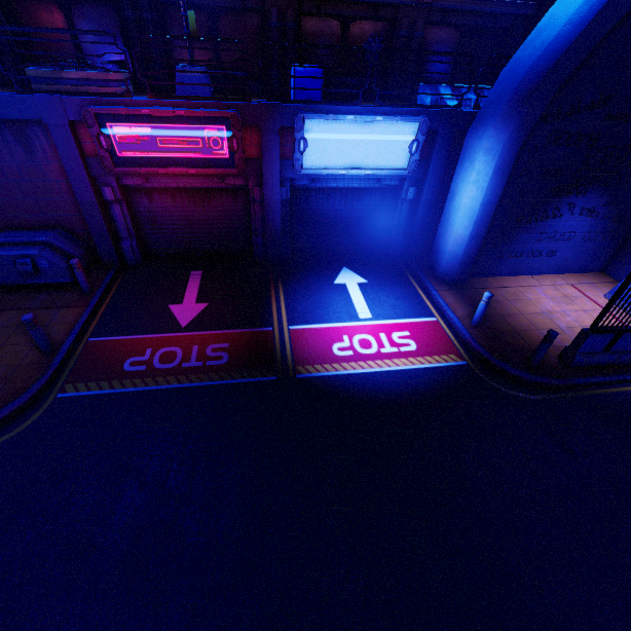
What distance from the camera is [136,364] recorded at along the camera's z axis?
7.77 metres

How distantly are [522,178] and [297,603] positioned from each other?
11.0m

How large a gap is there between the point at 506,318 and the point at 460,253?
2344 millimetres

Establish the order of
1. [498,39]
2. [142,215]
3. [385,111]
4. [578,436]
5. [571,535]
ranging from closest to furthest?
1. [571,535]
2. [578,436]
3. [385,111]
4. [142,215]
5. [498,39]

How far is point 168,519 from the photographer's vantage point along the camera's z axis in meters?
5.26

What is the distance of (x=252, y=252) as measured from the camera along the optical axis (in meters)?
12.2

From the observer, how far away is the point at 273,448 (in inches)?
248

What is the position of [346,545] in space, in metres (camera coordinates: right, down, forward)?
(0.49, 3.59, 5.11)

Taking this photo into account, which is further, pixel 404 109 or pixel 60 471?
pixel 404 109

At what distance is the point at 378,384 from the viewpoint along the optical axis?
7.67 meters

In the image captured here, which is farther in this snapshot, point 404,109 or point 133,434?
point 404,109

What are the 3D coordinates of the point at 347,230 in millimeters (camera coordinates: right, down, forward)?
(1202, -3149, 12259)

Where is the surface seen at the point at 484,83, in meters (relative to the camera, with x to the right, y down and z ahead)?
(7.60, -10.41, 14.92)

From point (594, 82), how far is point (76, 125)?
1305 cm

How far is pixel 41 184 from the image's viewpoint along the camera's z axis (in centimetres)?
927

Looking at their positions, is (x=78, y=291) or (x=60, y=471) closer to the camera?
(x=60, y=471)

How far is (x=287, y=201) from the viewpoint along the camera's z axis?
35.8 feet

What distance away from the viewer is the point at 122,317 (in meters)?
9.08

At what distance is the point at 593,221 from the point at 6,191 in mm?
17700

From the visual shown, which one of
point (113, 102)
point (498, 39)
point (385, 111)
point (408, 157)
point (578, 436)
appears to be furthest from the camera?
point (498, 39)

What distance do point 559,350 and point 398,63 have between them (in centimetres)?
1266

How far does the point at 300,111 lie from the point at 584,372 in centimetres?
971

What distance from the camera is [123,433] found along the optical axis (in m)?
6.38
